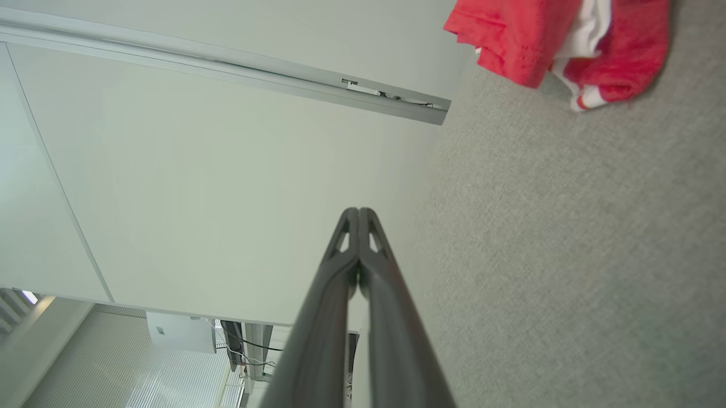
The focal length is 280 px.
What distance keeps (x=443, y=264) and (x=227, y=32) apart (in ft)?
2.01

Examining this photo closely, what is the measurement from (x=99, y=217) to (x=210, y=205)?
1.202 feet

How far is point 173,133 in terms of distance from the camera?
0.69 m

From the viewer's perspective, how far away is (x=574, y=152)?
0.15 m

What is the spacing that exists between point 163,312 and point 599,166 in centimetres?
138.4

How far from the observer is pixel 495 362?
0.19 metres

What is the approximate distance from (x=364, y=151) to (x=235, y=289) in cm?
74.3

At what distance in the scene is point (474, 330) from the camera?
21.5 centimetres

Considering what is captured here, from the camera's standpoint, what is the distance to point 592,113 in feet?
0.48

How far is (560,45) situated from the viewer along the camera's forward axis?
0.13 meters

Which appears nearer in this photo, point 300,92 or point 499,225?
point 499,225

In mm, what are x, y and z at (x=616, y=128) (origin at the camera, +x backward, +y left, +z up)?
(-132, -124, 35)

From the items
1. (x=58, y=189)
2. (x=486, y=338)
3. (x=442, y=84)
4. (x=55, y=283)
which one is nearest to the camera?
(x=486, y=338)

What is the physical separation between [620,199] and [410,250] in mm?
275

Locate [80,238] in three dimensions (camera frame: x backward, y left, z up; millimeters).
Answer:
(-875, 932, -126)

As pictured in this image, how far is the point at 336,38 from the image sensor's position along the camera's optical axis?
1.865ft

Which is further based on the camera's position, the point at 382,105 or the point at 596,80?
the point at 382,105

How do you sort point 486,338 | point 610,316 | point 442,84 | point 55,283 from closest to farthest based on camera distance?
point 610,316 < point 486,338 < point 442,84 < point 55,283

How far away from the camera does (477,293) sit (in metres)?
0.22

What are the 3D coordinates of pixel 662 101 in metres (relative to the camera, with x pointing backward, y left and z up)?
(-0.114, -0.129, 0.043)

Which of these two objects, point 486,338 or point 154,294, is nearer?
point 486,338

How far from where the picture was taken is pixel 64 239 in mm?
879

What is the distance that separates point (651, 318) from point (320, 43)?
2.077 ft
